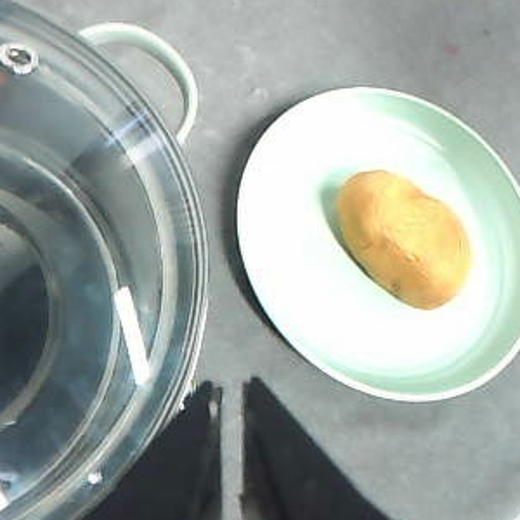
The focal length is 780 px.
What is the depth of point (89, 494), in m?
0.287
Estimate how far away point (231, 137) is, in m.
0.515
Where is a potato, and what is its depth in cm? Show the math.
Pixel: (403, 234)
Edge pixels: (348, 180), (458, 290)
Apparent size = √((458 - 348)² + (290 - 180)²) = 156 px
Real size ≈ 9.4 cm
Distance = focal length × real size / apparent size = 780 × 9.4 / 156 = 47.0 cm
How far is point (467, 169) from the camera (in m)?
0.551
